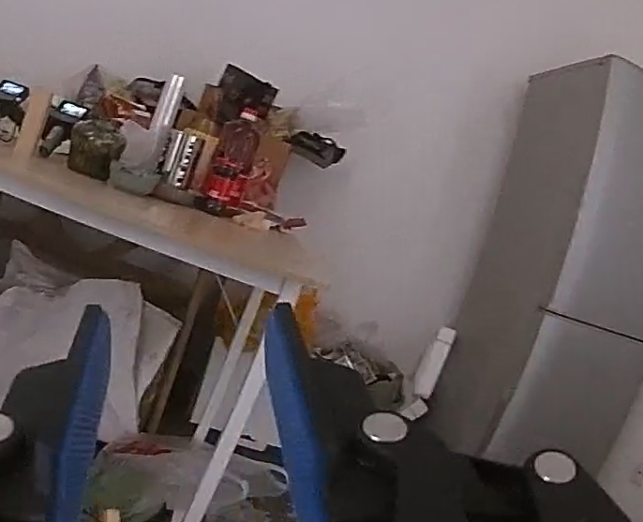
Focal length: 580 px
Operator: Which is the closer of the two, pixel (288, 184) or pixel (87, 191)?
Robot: Pixel (87, 191).
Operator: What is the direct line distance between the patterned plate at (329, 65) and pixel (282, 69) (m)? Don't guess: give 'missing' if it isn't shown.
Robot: missing
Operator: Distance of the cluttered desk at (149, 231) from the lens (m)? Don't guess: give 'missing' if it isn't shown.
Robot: Approx. 0.94m.
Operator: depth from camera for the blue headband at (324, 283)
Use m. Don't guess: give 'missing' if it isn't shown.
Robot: missing
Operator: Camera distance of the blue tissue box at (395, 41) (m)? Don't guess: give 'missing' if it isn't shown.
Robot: missing
